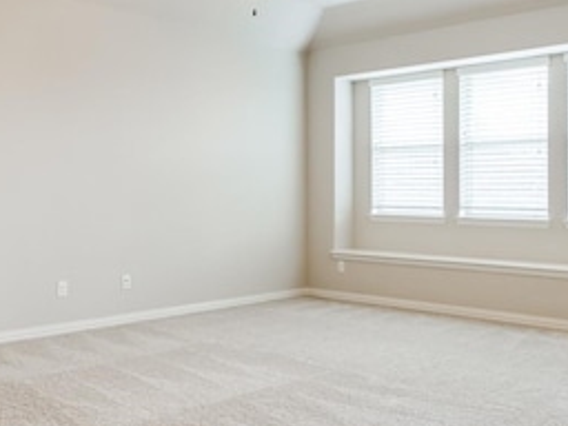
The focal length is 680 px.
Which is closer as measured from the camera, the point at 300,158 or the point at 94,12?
the point at 94,12

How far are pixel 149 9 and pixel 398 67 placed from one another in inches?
99.1

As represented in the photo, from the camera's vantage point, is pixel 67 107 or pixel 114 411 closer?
pixel 114 411

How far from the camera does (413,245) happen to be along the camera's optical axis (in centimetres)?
710

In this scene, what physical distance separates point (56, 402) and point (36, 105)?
2.53m

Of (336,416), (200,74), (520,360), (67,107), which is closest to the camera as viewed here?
(336,416)

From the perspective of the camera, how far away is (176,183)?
631 cm

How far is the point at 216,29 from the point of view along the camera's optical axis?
6560mm

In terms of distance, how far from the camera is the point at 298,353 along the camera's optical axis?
4889mm

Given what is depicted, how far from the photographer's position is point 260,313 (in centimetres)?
640

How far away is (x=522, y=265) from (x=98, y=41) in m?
4.12

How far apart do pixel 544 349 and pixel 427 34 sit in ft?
10.4

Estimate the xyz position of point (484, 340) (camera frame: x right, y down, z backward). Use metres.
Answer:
(1.55, 0.98, -5.27)

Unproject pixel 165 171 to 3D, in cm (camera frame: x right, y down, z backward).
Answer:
(-109, -38, -622)

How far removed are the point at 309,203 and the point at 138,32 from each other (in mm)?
2697

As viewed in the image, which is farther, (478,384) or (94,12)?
(94,12)

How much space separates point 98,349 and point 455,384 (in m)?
2.53

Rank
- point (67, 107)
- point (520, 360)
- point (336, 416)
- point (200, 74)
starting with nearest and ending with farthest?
1. point (336, 416)
2. point (520, 360)
3. point (67, 107)
4. point (200, 74)

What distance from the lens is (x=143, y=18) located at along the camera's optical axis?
600 centimetres

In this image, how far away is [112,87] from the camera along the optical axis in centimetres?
582

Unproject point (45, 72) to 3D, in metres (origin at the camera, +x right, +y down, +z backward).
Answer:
(-1.89, -1.12, -5.37)

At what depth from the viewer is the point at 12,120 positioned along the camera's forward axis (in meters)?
5.20

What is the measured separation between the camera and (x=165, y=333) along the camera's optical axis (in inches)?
217
